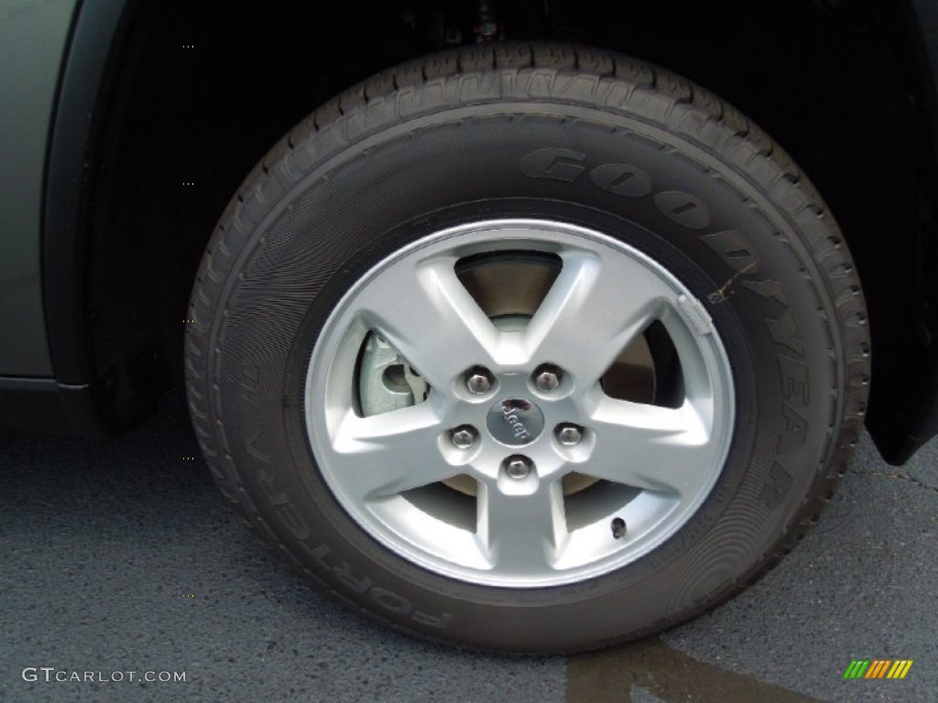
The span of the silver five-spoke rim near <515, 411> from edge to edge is 1.5ft.
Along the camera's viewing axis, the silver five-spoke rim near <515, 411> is 4.9ft out.
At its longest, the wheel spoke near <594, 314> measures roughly 0.5ft.
